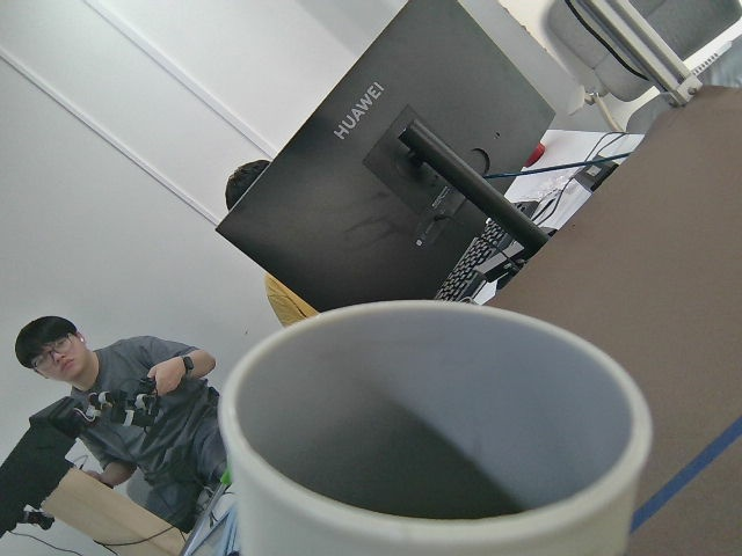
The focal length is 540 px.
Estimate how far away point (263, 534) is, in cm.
8.9
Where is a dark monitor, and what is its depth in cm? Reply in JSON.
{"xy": [349, 219], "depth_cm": 78.7}
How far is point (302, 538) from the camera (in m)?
0.081
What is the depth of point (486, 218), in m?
0.869
